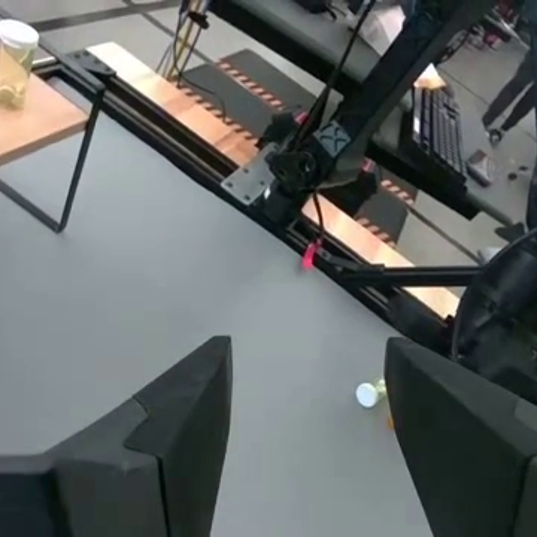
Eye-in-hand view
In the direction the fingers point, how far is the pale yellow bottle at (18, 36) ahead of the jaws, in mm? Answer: 286 mm
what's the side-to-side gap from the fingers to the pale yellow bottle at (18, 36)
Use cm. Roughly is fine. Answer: 19 cm left
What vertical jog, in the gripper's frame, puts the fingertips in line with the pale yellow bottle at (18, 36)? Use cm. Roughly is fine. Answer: 10 cm up
